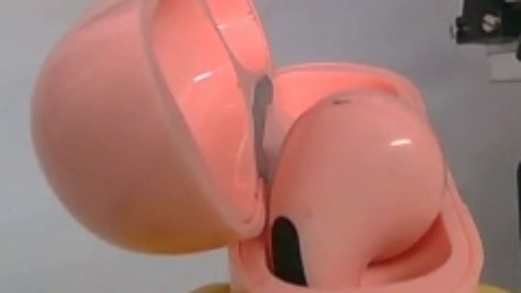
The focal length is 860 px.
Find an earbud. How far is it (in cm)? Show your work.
Position in the image: (363, 170)
Endpoints: (272, 188), (443, 188)
Size in pixels = 443 − 272 = 171 px
Actual size ≈ 1.4 cm
Depth = focal length × actual size / size in pixels = 860 × 1.4 / 171 = 7.0 cm
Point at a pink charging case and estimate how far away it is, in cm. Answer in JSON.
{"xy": [163, 111], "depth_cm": 6.4}
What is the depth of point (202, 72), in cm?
7.9
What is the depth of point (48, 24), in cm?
40.3
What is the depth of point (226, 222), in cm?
6.7
